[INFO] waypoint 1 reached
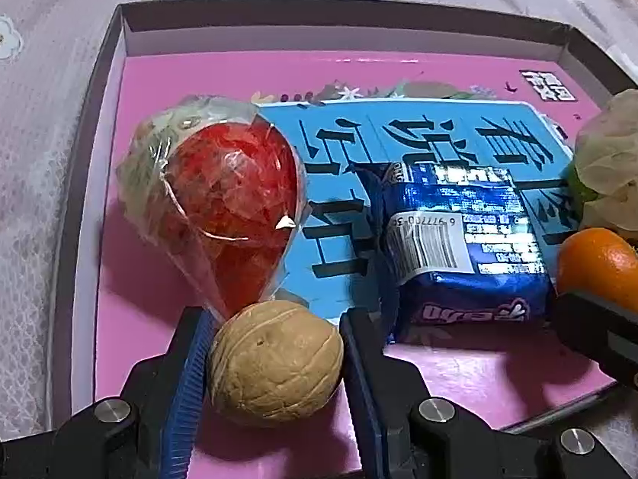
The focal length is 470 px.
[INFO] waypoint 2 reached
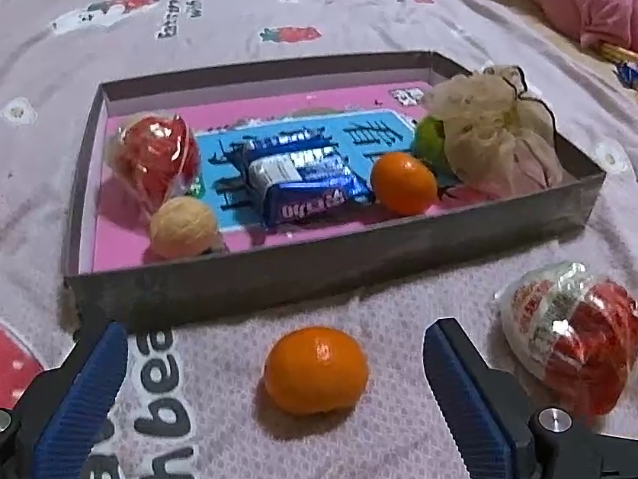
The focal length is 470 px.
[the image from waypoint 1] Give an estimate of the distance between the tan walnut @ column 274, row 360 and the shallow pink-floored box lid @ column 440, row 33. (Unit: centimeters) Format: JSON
{"answer_cm": 23.6}
